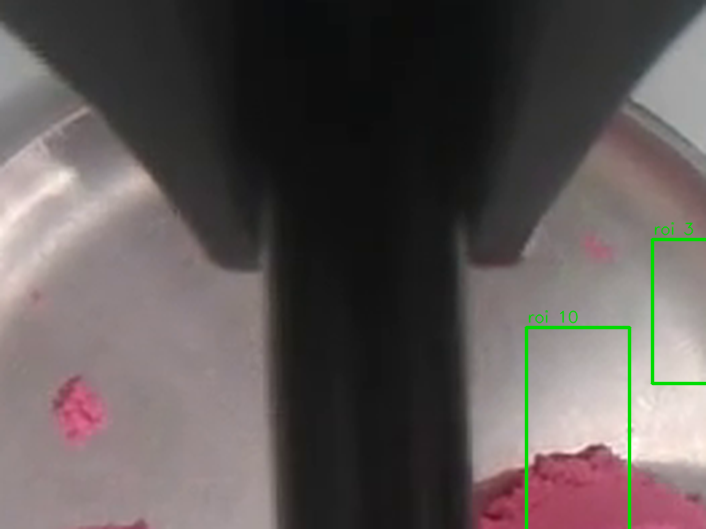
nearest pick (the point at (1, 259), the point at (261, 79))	the point at (261, 79)
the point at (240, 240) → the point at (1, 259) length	0.21 metres
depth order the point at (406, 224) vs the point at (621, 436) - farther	the point at (621, 436)
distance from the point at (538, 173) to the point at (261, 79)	0.02 metres
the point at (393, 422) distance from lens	0.10 metres
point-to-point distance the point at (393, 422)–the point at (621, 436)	0.25 metres
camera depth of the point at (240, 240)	0.11 metres
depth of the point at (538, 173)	0.10 metres
